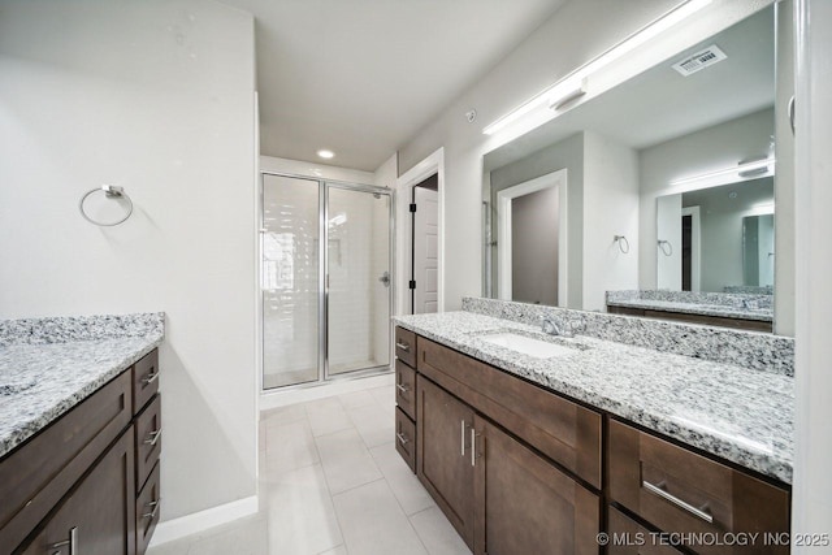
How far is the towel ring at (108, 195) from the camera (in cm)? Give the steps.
Edge pixels: (77, 205), (133, 205)
Actual size: about 23.5 cm
Size in the image = 133 - 77 = 56 px
Focal length: about 300 px
Distance = focal length * actual size / size in the image = 300 * 23.5 / 56 = 125.9 cm
